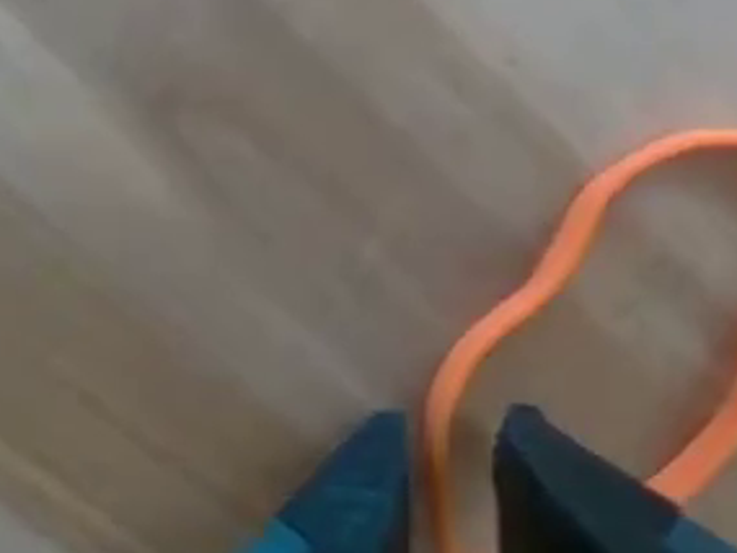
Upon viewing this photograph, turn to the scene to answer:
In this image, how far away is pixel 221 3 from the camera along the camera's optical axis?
0.102 metres

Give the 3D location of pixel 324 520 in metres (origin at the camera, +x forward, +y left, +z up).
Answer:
(0.072, 0.004, -0.021)

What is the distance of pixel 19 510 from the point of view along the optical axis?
10.7 centimetres

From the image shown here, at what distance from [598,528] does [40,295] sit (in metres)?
0.071

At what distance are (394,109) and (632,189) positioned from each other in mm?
34

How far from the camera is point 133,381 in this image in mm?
106

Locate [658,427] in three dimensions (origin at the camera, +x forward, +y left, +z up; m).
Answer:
(0.117, -0.041, -0.021)

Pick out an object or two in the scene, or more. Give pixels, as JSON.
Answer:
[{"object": "orange rubber band", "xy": [652, 301]}]

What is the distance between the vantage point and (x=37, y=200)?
0.334 feet

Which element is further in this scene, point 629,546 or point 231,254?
point 231,254

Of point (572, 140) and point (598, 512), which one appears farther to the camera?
point (572, 140)

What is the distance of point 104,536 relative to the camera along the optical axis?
0.357 feet

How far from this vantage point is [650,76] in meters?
0.110

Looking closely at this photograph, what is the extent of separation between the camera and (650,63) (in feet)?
0.360

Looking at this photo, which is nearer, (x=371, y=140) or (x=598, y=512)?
(x=598, y=512)

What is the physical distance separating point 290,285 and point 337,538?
4.5cm

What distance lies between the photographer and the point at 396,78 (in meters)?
0.106

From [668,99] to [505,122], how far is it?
0.022 meters
